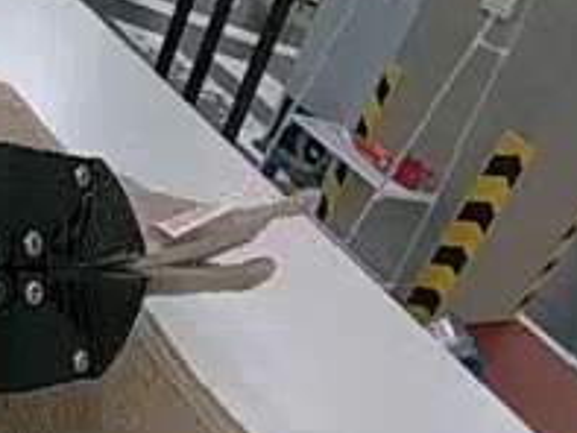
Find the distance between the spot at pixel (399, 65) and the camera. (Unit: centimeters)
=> 248.8 cm
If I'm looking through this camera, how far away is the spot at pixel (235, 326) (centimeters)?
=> 37.7 cm
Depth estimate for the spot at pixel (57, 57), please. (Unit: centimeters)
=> 68.6 cm
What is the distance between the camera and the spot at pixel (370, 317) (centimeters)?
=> 45.6 cm
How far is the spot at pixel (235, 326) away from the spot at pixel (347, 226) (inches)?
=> 88.5 in
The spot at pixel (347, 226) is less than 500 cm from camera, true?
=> yes
